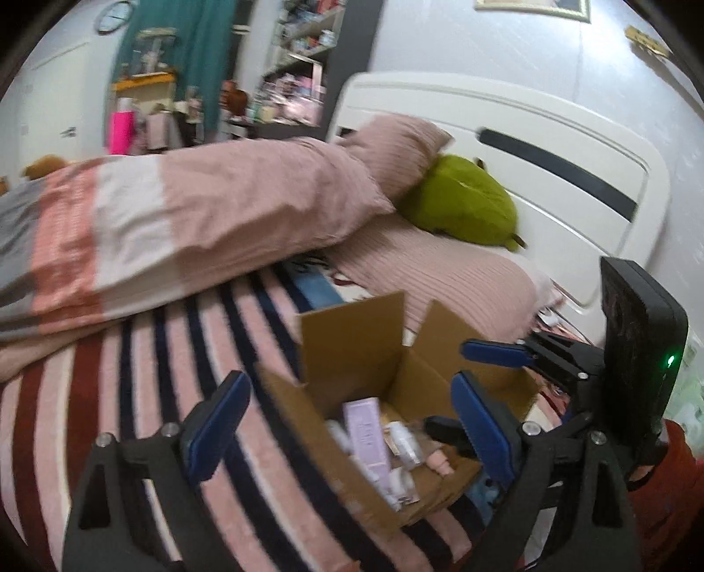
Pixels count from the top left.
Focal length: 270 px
the point at 170,383 z distance from camera ... 31 centimetres
the point at 207,108 z distance from camera ... 181 centimetres
the point at 145,372 z distance from camera ... 31 centimetres
the point at 567,299 z distance from camera ... 55 centimetres
the point at 288,509 z distance from camera ... 22 centimetres
the point at 512,307 z distance from camera ... 45 centimetres
